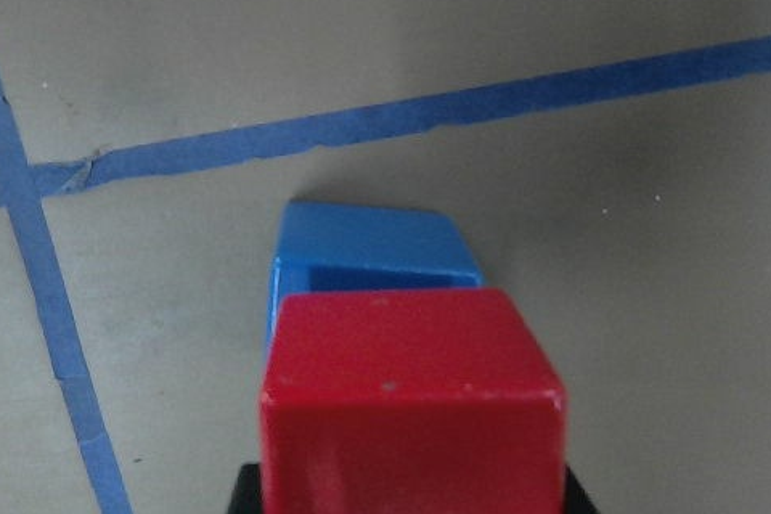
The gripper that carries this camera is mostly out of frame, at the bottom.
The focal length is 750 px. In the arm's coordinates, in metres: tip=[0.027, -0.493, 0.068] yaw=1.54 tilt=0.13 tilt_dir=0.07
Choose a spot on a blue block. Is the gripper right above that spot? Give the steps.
Blue block: at (334, 248)
Spot straight below the gripper: (401, 501)
Gap right in the picture ≈ -0.013 m
Gap up in the picture ≈ 0.048 m
Picture right, in the arm's axes = (cos(yaw), sin(yaw)) = (cos(1.54), sin(1.54)) = (0.031, 1.000)
Picture up, in the arm's axes = (-sin(yaw), cos(yaw)) = (-1.000, 0.031)
Move = gap right * picture right + gap up * picture up = -0.013 * (0.031, 1.000) + 0.048 * (-1.000, 0.031) = (-0.048, -0.012) m
Target = tip + move = (0.027, -0.493) + (-0.048, -0.012) = (-0.021, -0.505) m
Distance to move = sqrt((-0.048)^2 + (-0.012)^2) = 0.049 m
Lined up (within 0.02 m)? 0.049 >= 0.02, so no
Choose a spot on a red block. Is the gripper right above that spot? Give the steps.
Red block: at (413, 405)
Spot straight below the gripper: (401, 501)
Gap right in the picture ≈ -0.001 m
Gap up in the picture ≈ 0.037 m
Picture right, in the arm's axes = (cos(yaw), sin(yaw)) = (cos(1.54), sin(1.54)) = (0.031, 1.000)
Picture up, in the arm's axes = (-sin(yaw), cos(yaw)) = (-1.000, 0.031)
Move = gap right * picture right + gap up * picture up = -0.001 * (0.031, 1.000) + 0.037 * (-1.000, 0.031) = (-0.037, 0.000) m
Target = tip + move = (0.027, -0.493) + (-0.037, 0.000) = (-0.010, -0.493) m
Distance to move = sqrt((-0.037)^2 + 0.000^2) = 0.037 m
Lined up (within 0.02 m)? 0.037 >= 0.02, so no
